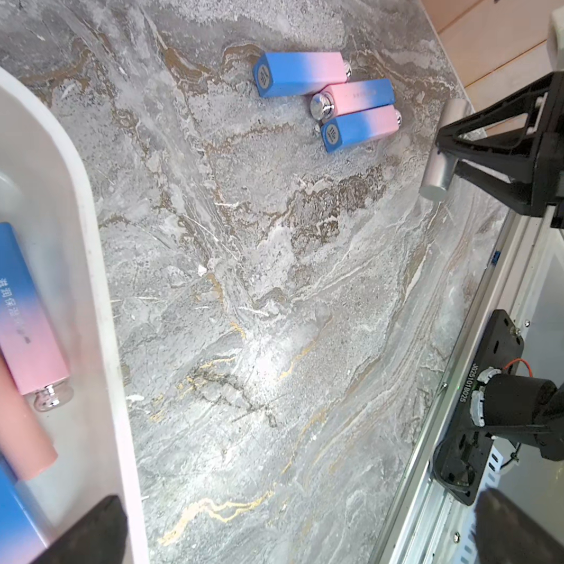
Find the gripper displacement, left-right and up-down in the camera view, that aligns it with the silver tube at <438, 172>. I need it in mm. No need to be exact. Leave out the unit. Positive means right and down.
+115, -46
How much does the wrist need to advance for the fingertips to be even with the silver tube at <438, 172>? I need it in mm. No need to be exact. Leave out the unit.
247
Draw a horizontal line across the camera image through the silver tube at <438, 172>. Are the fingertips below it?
yes
